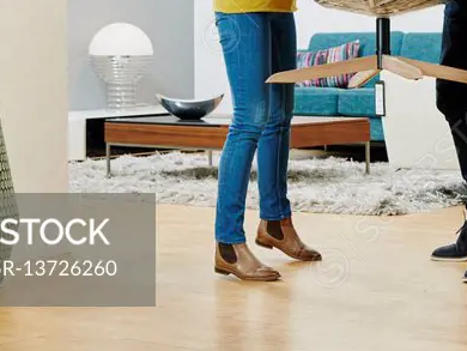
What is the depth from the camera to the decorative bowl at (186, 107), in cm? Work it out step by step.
Edge pixels: (156, 97), (223, 97)
Actual size across the line of sight ~ 37.0 cm
Size in the image = 223 - 156 = 67 px
Focal length ~ 1390 px
Depth = focal length * actual size / size in the image = 1390 * 37.0 / 67 = 767.6 cm
